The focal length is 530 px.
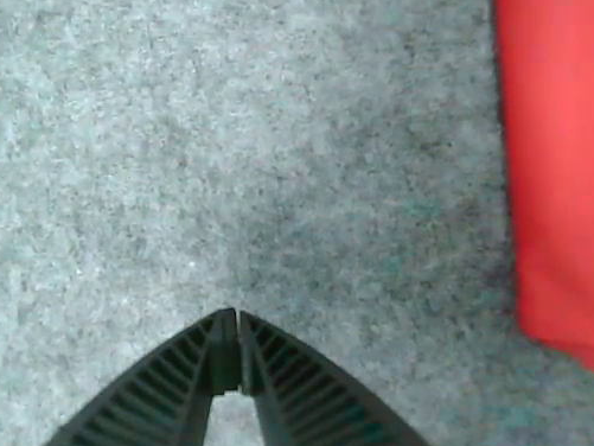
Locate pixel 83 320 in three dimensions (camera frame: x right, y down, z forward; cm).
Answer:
(-6.1, 2.8, 15.0)

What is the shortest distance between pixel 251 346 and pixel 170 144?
0.227ft

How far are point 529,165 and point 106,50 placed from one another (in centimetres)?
12.1

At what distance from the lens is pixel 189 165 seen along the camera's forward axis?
15.2cm

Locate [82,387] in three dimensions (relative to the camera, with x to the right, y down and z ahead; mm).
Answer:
(-61, 47, 149)

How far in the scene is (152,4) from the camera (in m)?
0.155

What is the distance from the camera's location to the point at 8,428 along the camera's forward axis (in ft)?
0.487

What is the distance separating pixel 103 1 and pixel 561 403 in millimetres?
170

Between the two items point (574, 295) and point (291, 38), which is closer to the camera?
point (574, 295)

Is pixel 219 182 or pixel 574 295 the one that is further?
pixel 219 182

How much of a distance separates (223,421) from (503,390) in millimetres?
76

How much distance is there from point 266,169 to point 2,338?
0.090 meters

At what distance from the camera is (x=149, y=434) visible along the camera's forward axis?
8.5 cm

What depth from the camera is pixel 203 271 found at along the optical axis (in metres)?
0.150

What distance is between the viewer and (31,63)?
0.507ft

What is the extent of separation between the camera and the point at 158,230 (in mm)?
151

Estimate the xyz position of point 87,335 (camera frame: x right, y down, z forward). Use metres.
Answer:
(-0.060, 0.032, 0.149)

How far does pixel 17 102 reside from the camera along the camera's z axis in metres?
0.154

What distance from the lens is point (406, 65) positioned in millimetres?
152

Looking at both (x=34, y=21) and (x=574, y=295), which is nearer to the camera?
(x=574, y=295)

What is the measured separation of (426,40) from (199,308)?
9.8 cm
